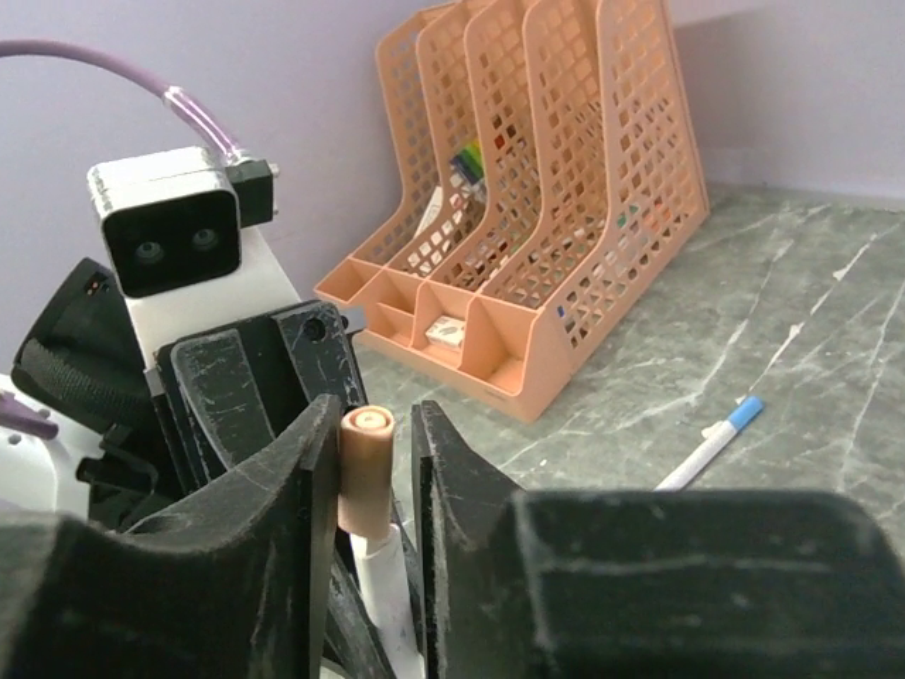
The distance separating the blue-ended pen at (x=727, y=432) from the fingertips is 40.8 cm.
